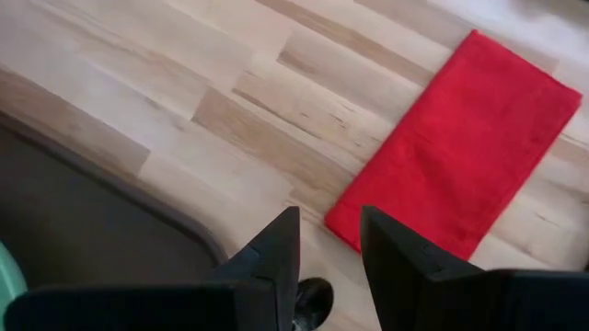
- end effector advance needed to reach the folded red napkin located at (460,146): 153 mm.
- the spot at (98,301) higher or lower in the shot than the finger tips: Lower.
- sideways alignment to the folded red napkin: Right: 130 mm.
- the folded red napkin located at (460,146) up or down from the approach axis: Down.
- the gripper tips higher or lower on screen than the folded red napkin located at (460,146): Lower.
